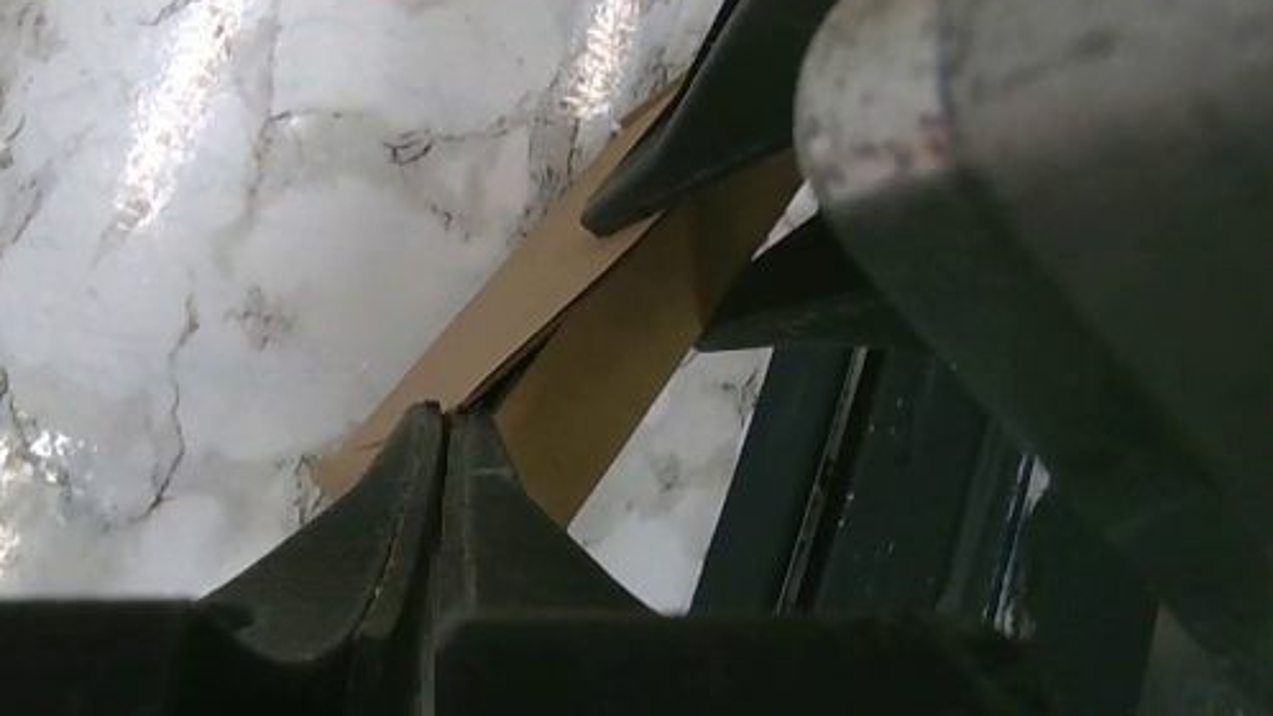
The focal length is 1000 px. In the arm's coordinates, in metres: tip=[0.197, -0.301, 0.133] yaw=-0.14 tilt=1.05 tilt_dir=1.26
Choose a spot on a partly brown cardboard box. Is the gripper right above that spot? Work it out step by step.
Partly brown cardboard box: at (607, 310)
Spot straight below the gripper: (344, 441)
Error right in the image: about 0.030 m
Error up in the image: about 0.020 m
Image right, in the arm's axes = (cos(yaw), sin(yaw)) = (cos(-0.14), sin(-0.14)) = (0.990, -0.140)
Image up, in the arm's axes = (-sin(yaw), cos(yaw)) = (0.140, 0.990)
Move = error right * image right + error up * image up = 0.030 * (0.990, -0.140) + 0.020 * (0.140, 0.990) = (0.033, 0.016) m
New position = tip + move = (0.197, -0.301) + (0.033, 0.016) = (0.230, -0.285) m
Length of the move = sqrt(0.033^2 + 0.016^2) = 0.037 m
Lined up (within 0.02 m)? 0.037 >= 0.02, so no
